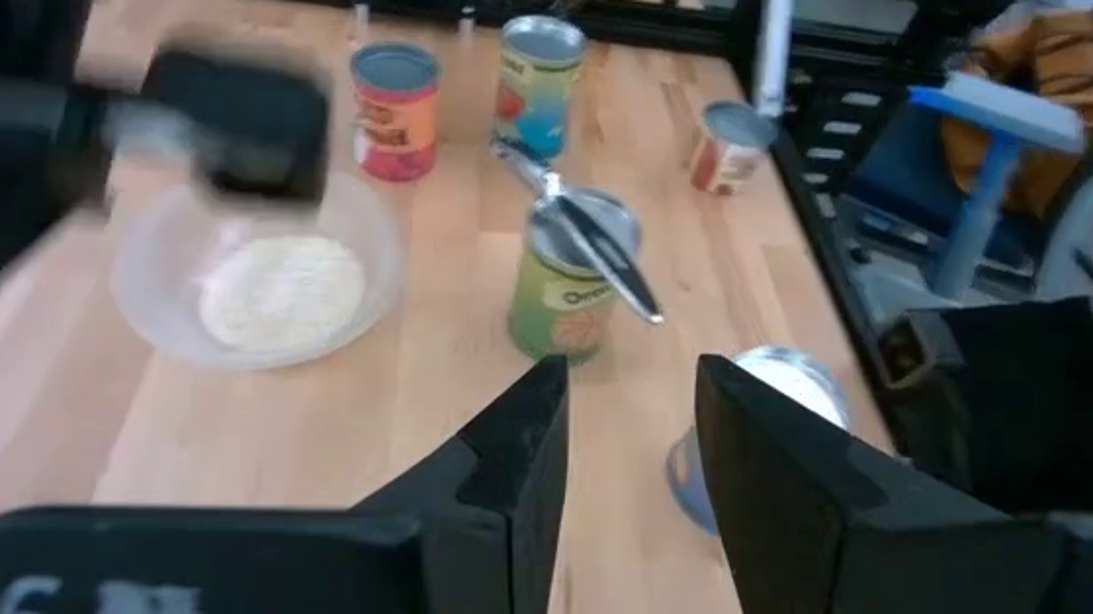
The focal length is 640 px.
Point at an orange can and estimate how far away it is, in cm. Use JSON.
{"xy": [736, 133], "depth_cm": 53.9}
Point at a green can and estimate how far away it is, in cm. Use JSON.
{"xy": [562, 294], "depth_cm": 36.3}
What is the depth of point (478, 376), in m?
0.401
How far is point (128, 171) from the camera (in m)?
0.458
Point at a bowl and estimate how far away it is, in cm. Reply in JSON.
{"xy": [194, 229], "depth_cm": 39.5}
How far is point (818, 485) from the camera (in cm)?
6.4
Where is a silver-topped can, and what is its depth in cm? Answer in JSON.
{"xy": [785, 368], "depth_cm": 33.1}
